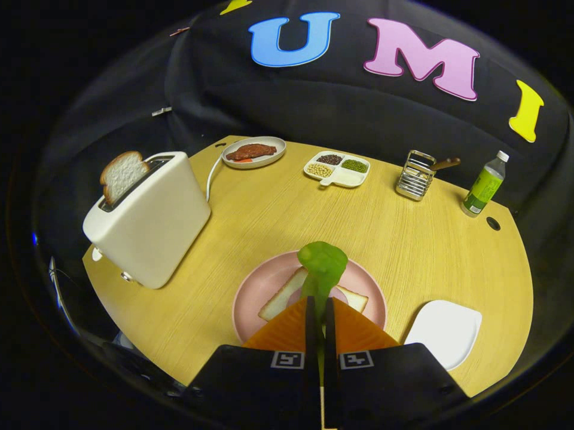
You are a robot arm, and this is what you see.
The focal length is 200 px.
Q1. From this vantage point, how far off is the pink plate at x=258, y=286? Answer in m.
A1. 0.260

Q2. From the camera, how far is the white tray at x=446, y=329? Answer in m.
A2. 0.166

Q3. Which sits closer to the camera, the spot at pixel x=204, y=225 or the wooden table at x=413, y=251, in this frame?
A3. wooden table at x=413, y=251

Q4. I need to know if the spot at pixel x=286, y=187 is closer than 0.2 m to the camera.
A4. No.

Q5. the depth at the bottle at x=485, y=185? Answer in m.
A5. 0.276

Q6. Camera-to-spot at pixel x=349, y=269 range? Answer in m.
A6. 0.264

Q7. Which is closest to the camera between the spot at pixel x=250, y=350 and the spot at pixel x=324, y=181?
A7. spot at pixel x=250, y=350

